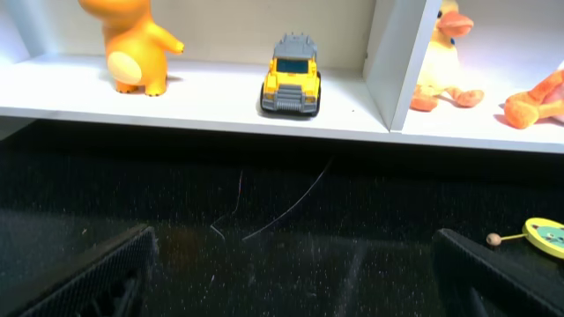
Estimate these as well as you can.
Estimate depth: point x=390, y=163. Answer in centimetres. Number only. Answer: 41.2
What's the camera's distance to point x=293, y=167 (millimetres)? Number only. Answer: 391
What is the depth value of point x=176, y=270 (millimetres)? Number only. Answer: 255
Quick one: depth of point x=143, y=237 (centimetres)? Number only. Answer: 9.1
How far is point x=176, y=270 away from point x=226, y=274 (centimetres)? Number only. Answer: 4.5
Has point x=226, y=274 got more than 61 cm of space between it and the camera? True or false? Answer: False.
